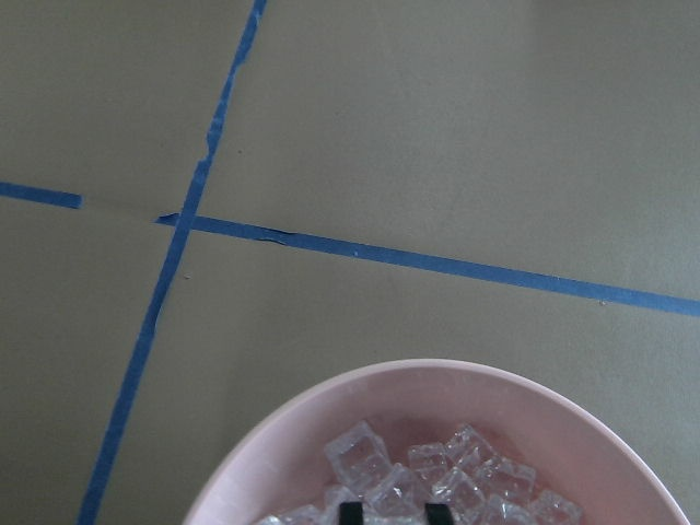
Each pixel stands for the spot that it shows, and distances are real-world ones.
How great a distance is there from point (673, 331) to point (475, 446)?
15.7cm

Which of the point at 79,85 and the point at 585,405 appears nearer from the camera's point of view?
the point at 585,405

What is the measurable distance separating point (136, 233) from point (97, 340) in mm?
72

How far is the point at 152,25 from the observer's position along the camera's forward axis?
1.290ft

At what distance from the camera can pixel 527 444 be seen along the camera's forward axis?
0.233 m

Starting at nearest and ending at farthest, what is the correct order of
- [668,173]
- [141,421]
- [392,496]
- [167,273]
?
[392,496]
[141,421]
[167,273]
[668,173]

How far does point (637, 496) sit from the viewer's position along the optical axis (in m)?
0.197

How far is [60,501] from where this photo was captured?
0.895ft

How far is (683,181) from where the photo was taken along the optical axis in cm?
34.7

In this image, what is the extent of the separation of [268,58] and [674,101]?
0.303 meters

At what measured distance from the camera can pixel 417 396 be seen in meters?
0.227

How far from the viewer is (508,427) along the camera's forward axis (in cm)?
23.4

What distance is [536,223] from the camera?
1.097 ft

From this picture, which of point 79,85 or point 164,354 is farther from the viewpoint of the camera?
point 79,85

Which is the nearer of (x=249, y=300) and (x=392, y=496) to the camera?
(x=392, y=496)

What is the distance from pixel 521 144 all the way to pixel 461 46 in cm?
9.5

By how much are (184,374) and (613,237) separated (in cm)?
28.4

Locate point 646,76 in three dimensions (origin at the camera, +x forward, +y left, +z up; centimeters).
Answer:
(38.0, -22.3, 13.9)

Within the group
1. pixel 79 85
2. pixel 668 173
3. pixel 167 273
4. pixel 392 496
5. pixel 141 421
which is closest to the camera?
pixel 392 496

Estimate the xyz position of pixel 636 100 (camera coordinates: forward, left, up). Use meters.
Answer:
(0.372, -0.210, 0.119)

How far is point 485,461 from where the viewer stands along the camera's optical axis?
0.810ft

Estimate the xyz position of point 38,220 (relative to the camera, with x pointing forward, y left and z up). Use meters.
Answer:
(0.333, 0.206, 0.027)

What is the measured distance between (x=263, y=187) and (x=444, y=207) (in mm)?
123
